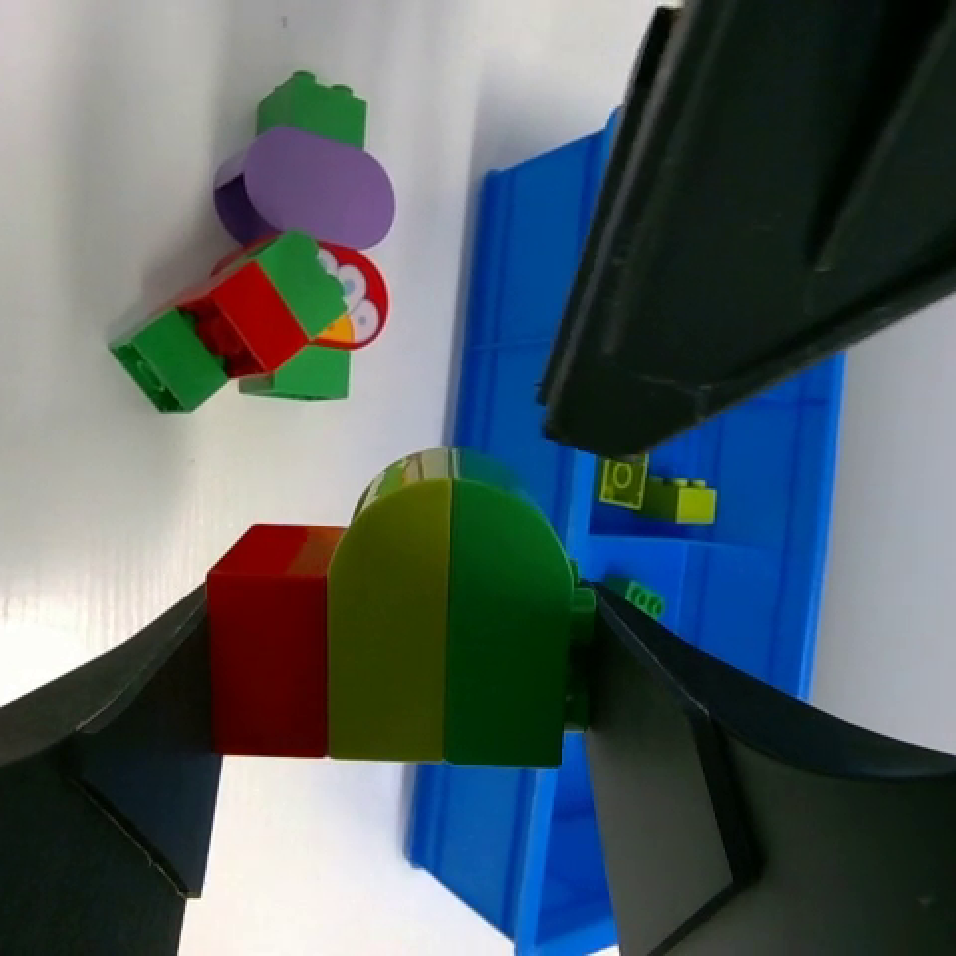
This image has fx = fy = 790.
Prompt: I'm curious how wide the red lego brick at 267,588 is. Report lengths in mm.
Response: 19 mm.

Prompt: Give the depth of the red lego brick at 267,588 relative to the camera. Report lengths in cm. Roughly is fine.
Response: 12 cm.

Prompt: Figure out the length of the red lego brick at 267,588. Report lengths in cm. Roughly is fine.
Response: 4 cm.

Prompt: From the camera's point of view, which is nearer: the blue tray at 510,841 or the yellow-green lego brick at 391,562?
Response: The yellow-green lego brick.

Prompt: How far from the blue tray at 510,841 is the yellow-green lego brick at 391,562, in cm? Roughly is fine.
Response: 24 cm.

